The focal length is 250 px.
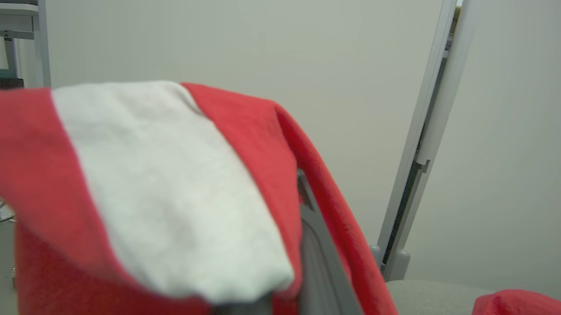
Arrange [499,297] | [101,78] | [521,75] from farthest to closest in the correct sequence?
[101,78] → [521,75] → [499,297]

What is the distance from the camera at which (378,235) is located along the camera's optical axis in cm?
65.1

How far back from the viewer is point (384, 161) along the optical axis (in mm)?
593

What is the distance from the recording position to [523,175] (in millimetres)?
548

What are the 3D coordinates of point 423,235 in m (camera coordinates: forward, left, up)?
(0.633, -0.383, -0.212)

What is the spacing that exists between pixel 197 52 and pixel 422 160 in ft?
1.979

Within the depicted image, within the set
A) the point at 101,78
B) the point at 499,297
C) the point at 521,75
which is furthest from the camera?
the point at 101,78

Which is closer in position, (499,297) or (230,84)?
(499,297)

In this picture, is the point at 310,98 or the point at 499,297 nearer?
the point at 499,297

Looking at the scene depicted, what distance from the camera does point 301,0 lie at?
0.523 m

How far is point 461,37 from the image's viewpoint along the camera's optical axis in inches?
19.60

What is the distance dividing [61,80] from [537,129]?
119.8cm

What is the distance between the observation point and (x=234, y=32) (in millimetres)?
560

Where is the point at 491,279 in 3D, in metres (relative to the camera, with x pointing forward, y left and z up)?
(0.637, -0.593, -0.343)

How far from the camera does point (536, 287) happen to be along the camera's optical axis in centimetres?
61.9

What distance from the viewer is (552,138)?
1.684 ft

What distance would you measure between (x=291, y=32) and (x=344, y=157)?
0.317 m

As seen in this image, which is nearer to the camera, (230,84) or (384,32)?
(384,32)

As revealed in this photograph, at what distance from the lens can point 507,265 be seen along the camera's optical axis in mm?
618

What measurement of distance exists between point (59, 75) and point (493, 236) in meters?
1.239

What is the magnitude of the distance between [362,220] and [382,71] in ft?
1.236

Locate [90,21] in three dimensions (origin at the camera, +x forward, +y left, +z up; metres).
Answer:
(0.599, 0.474, 0.339)

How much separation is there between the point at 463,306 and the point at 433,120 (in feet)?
1.277
